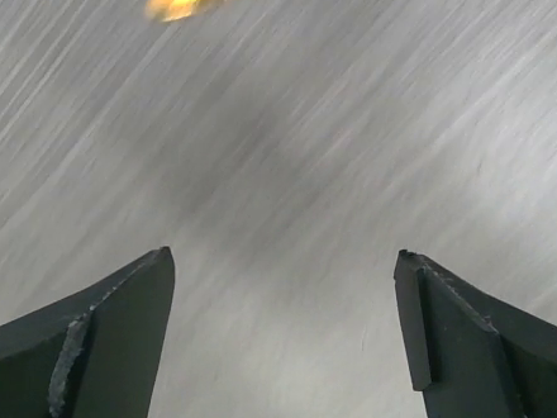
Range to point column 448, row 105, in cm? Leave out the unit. 22.4
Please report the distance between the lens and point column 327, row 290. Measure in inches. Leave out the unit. 9.8
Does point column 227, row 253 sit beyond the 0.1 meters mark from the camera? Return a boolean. true
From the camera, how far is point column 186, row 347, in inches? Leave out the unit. 10.4
